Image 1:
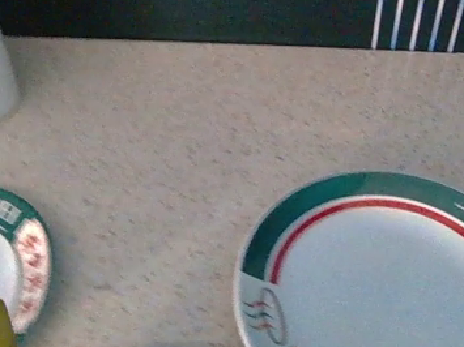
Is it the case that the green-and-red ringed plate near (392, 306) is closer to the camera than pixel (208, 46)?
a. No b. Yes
b
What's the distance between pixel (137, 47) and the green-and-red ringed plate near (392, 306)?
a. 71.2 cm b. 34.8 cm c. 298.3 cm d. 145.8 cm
b
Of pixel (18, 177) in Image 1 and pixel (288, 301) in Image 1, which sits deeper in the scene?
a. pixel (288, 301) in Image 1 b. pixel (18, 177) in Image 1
b
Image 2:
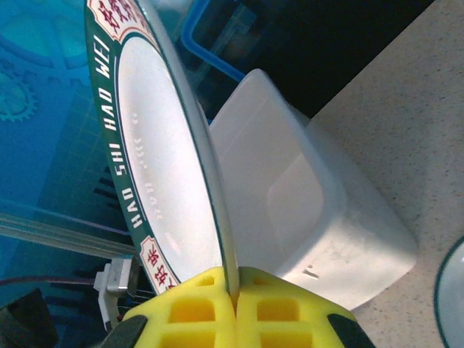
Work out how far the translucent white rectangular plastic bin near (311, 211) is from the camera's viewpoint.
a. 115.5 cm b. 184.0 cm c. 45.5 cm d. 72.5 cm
c
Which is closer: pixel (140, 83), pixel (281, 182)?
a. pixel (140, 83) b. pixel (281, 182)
a
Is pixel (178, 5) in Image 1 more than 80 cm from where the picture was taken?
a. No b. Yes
a
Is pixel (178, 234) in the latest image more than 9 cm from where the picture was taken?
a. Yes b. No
a
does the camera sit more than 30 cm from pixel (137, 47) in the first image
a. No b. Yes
b
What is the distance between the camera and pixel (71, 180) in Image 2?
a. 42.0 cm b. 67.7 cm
b
